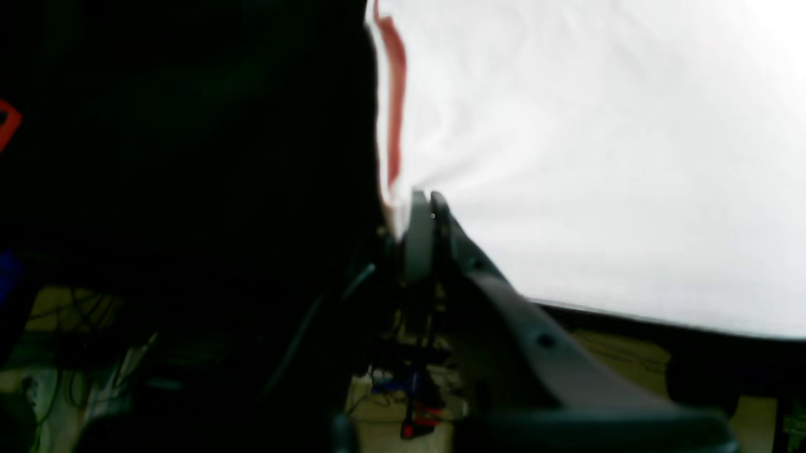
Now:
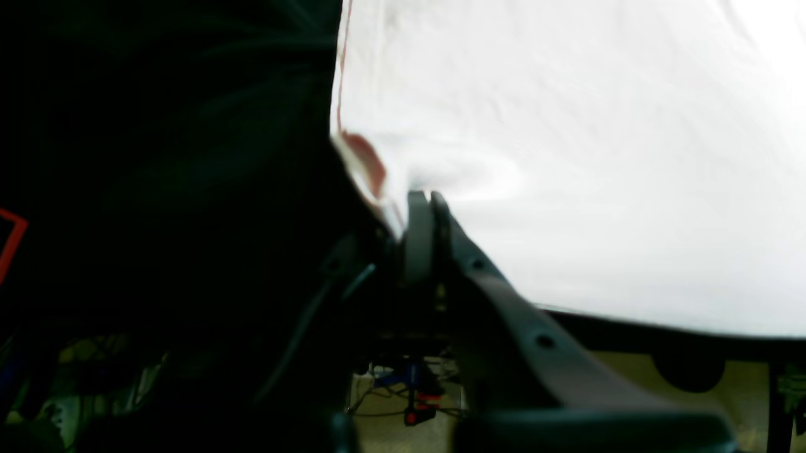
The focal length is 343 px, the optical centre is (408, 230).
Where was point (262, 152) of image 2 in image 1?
[302, 73]
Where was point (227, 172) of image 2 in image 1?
[259, 90]
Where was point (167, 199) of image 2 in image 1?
[187, 113]
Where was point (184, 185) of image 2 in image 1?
[208, 100]
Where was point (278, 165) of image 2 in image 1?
[320, 88]
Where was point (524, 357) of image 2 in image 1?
on the gripper
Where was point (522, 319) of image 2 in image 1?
on the gripper
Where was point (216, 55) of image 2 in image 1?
out of view
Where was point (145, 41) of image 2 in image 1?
out of view
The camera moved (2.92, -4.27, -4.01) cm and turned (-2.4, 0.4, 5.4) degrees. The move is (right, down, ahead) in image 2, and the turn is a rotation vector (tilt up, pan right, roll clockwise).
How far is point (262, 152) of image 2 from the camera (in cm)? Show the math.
Match in image 1: (302, 73)
Lens distortion: small
With the camera's turn undone = (302, 73) rotated by (2.4, -0.4, -5.4) degrees = (282, 66)
Disparity in y = 66 - 152 = -86 px
Pixels from centre = 66 - 230 = -164 px
Depth = (focal length · move down - pixels from centre · move ahead) / disparity = (343 · (-4.27) - (-164) · (-4.01)) / (-86) = (-1464.61 - 657.64) / (-86) = -2122.25 / (-86) = 24.7 cm
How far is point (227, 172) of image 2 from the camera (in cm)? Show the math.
Match in image 1: (259, 90)
Lens distortion: small
With the camera's turn undone = (259, 90) rotated by (2.4, -0.4, -5.4) degrees = (240, 88)
Disparity in y = 88 - 172 = -84 px
Pixels from centre = 88 - 230 = -142 px
Depth = (focal length · move down - pixels from centre · move ahead) / disparity = (343 · (-4.27) - (-142) · (-4.01)) / (-84) = (-1464.61 - 569.42) / (-84) = -2034.03 / (-84) = 24.2 cm
